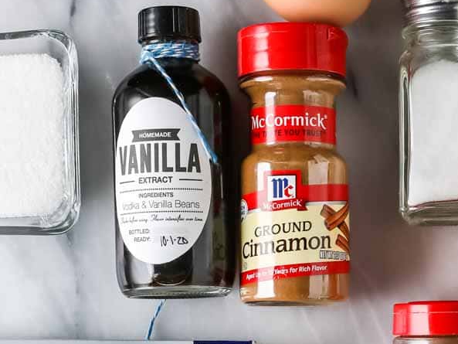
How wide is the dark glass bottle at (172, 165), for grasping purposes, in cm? 4.6 cm.
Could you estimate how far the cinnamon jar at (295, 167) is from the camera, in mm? 566 mm.
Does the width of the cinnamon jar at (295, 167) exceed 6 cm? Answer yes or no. No.
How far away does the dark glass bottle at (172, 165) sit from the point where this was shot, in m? 0.567 m.
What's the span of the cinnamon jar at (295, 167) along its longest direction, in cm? 11.1 cm.
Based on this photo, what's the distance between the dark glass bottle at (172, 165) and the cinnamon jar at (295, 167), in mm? 48 mm.
